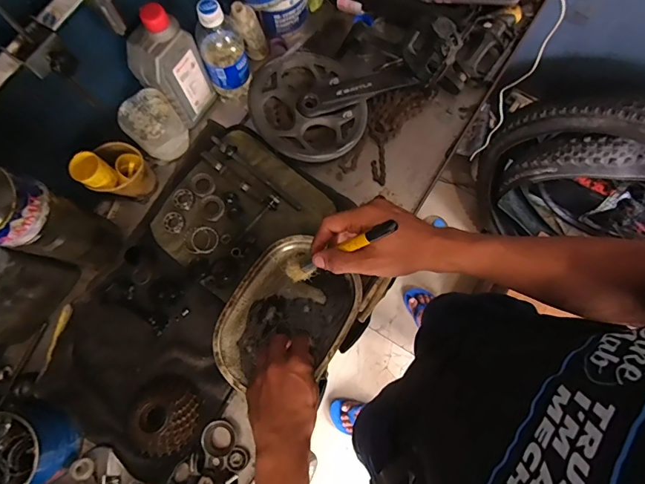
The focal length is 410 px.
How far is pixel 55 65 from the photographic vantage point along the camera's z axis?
0.406 m

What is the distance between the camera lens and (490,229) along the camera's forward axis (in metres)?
1.376

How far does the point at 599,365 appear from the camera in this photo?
0.833 ft

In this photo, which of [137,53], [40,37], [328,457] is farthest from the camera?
[328,457]

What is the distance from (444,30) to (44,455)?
733 mm

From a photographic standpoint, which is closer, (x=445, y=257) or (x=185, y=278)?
(x=445, y=257)

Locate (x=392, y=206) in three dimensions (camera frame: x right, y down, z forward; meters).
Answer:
(0.076, -0.039, 0.450)

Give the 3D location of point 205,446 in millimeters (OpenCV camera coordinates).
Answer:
(-152, 265, 543)

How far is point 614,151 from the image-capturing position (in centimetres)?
96.0

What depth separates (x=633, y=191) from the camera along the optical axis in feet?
3.831

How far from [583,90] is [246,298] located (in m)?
1.056

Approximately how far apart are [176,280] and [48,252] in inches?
6.40

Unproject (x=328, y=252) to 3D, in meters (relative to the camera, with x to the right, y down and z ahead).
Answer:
(0.007, 0.011, 0.448)

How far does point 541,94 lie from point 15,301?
1299mm

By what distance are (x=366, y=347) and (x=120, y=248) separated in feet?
3.085

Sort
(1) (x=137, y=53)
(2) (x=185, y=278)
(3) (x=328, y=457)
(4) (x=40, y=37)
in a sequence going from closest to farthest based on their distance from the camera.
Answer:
(4) (x=40, y=37) → (1) (x=137, y=53) → (2) (x=185, y=278) → (3) (x=328, y=457)

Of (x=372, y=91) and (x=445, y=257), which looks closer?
(x=445, y=257)

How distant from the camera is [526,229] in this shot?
4.481 feet

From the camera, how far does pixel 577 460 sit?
0.227 m

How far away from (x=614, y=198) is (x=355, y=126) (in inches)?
41.54

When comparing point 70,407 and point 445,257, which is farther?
point 70,407

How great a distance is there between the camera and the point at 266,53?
0.689 metres

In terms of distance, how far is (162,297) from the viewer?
1.974 ft
